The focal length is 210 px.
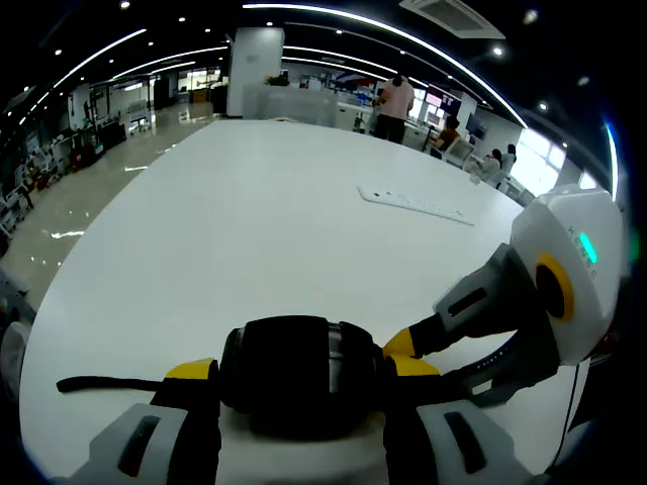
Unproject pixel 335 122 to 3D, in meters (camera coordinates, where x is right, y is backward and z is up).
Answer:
(0.111, -0.828, 0.603)

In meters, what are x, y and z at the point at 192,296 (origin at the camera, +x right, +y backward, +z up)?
(-0.105, -0.168, -0.036)

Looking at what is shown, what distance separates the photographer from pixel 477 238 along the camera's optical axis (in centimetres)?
33.9

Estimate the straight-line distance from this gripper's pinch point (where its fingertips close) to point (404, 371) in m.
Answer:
0.054

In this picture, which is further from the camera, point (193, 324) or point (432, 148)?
point (432, 148)

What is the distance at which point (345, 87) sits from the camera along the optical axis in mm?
4137

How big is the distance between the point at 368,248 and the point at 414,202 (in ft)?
0.679

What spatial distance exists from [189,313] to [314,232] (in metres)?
0.164

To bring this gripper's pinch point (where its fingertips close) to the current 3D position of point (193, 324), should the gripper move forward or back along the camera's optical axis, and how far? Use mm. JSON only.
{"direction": "forward", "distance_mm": 35}

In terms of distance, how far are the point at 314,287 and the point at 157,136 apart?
438.3 centimetres

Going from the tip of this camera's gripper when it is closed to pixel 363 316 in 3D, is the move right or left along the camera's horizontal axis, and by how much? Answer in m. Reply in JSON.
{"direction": "right", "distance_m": 0.044}

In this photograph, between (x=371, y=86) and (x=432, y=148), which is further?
(x=371, y=86)

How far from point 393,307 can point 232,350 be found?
0.162 m

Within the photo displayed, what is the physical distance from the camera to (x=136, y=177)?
0.987ft

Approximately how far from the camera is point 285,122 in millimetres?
697

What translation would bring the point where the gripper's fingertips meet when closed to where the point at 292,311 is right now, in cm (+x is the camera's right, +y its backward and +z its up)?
(-1.9, -6.2, 1.2)

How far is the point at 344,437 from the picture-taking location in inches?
4.31

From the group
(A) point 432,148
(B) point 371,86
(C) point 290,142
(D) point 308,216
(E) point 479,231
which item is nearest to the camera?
(D) point 308,216

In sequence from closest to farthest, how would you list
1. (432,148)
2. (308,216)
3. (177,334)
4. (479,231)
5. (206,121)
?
(177,334) → (308,216) → (479,231) → (432,148) → (206,121)

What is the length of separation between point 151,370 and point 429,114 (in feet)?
15.162

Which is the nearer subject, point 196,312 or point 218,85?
point 196,312

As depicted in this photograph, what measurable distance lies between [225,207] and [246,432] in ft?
0.830

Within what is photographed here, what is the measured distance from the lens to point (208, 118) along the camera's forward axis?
3512 millimetres

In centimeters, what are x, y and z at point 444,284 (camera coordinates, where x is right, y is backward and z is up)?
(16.9, -23.1, -3.5)

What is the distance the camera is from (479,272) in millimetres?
105

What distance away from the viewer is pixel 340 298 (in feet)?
0.638

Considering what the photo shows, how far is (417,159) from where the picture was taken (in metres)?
0.667
